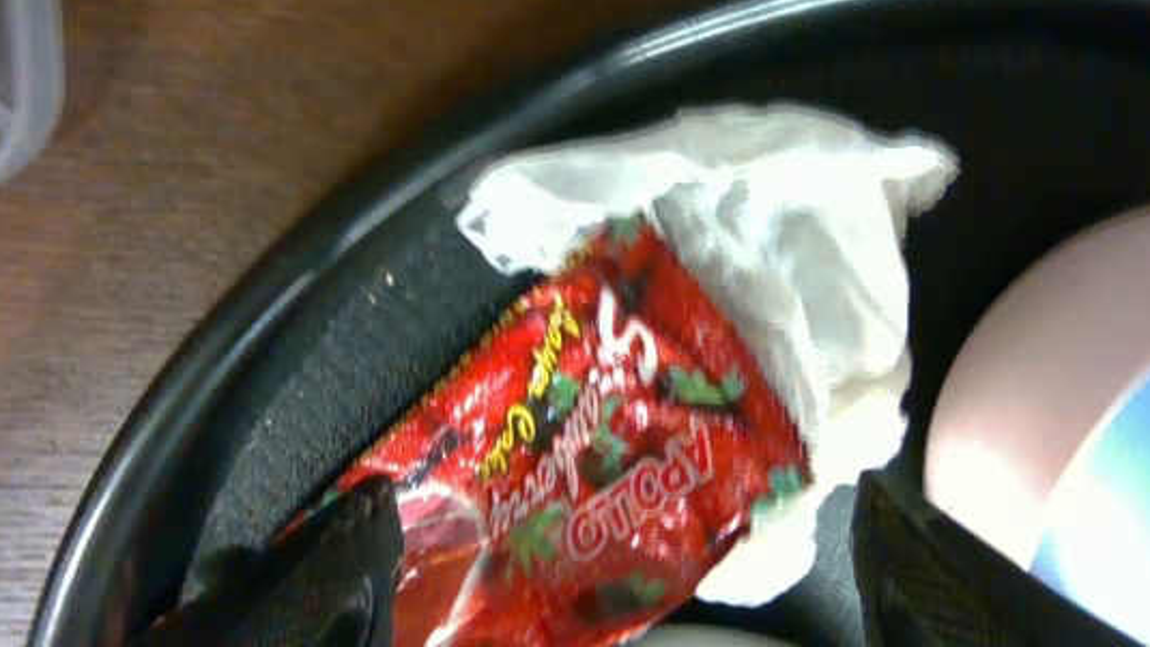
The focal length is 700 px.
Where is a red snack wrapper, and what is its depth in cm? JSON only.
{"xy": [590, 456], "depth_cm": 12.2}
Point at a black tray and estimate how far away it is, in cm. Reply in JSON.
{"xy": [1105, 69], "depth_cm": 13.3}
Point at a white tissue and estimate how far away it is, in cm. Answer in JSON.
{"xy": [774, 192], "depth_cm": 11.3}
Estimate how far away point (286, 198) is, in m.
0.123
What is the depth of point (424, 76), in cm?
12.1
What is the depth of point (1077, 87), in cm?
13.4
